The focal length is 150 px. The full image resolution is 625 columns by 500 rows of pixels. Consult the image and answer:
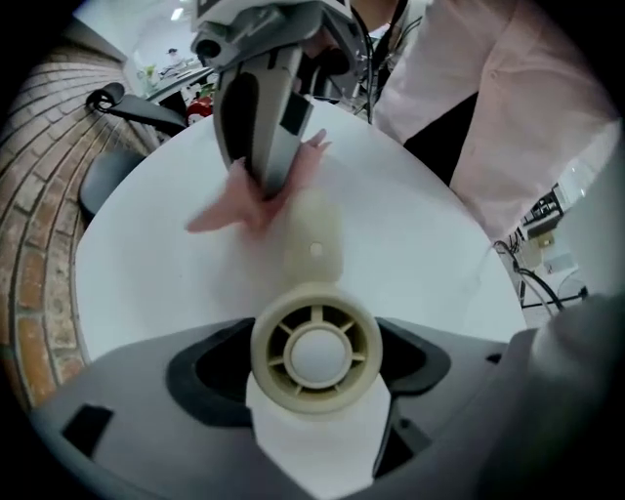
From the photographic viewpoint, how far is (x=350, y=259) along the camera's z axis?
125mm

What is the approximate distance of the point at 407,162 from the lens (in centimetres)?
17.6

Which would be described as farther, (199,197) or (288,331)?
(199,197)

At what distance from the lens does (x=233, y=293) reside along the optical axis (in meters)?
0.11

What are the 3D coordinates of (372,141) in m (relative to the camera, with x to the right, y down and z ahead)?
(0.087, -0.160, 0.181)

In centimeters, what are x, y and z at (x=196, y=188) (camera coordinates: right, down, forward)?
(-13.2, -6.7, 13.2)

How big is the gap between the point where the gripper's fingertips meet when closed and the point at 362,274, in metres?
0.05

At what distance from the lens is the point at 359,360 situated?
0.07 m

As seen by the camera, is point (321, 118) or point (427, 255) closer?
point (427, 255)

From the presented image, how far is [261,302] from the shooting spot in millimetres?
108

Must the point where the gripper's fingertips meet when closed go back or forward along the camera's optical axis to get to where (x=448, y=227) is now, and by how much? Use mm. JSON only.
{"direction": "forward", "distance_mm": 38}

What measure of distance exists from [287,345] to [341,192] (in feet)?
0.46

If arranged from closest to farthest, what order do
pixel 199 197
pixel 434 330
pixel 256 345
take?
pixel 256 345
pixel 434 330
pixel 199 197

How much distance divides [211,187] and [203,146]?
0.09m

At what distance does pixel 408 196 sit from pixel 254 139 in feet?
0.56

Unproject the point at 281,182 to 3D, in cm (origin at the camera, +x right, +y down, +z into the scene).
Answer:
(-2.5, -5.2, 10.7)

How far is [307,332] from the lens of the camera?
0.07m

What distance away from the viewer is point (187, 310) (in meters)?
0.10

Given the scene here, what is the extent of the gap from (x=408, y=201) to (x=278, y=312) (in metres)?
0.18

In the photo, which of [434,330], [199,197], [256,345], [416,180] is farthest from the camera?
[416,180]

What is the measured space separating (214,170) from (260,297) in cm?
15.4

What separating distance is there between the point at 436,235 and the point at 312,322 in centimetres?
16.7

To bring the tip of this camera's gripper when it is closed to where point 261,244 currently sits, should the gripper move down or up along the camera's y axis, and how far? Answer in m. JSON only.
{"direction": "up", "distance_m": 0.057}

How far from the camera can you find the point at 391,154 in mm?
176

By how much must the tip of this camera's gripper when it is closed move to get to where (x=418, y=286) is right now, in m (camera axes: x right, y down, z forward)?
(0.093, -0.016, 0.012)

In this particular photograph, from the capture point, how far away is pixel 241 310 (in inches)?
4.10
